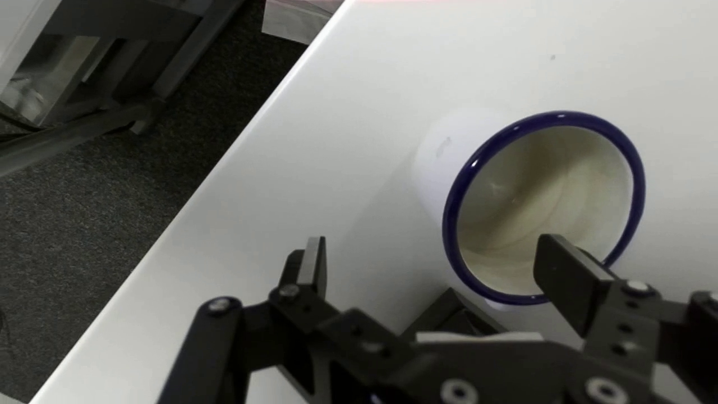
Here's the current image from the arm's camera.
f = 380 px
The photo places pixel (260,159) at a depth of 0.229 metres.
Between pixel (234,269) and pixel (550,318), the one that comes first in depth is pixel (234,269).
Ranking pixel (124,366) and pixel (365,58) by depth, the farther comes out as pixel (124,366).
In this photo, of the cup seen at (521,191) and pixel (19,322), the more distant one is pixel (19,322).
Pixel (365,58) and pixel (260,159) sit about 0.084 metres from each other.
